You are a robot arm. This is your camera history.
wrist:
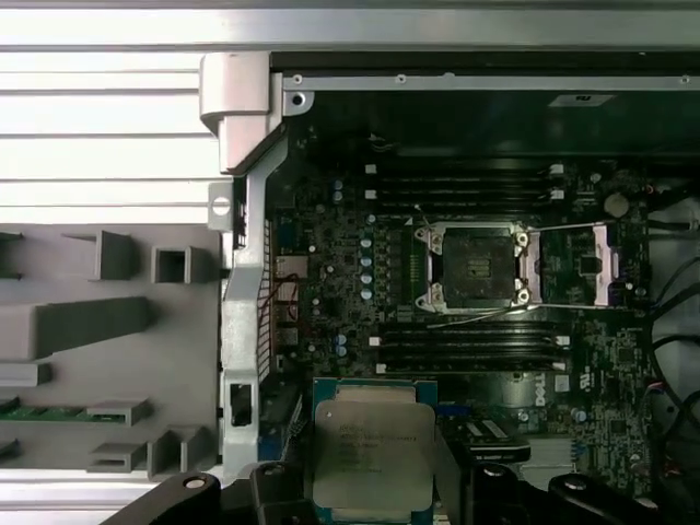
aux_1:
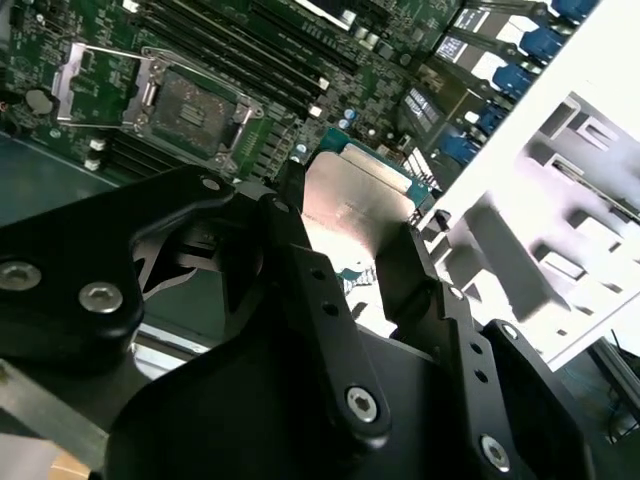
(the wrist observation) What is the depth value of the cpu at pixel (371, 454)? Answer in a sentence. The camera is 151 millimetres from the cpu at pixel (371, 454).
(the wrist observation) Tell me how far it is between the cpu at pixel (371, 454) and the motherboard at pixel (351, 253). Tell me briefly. Approximately 216 millimetres.
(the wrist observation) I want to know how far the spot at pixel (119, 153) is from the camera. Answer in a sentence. I'd say 378 millimetres.
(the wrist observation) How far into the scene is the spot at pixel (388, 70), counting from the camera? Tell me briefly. Estimated at 207 millimetres.
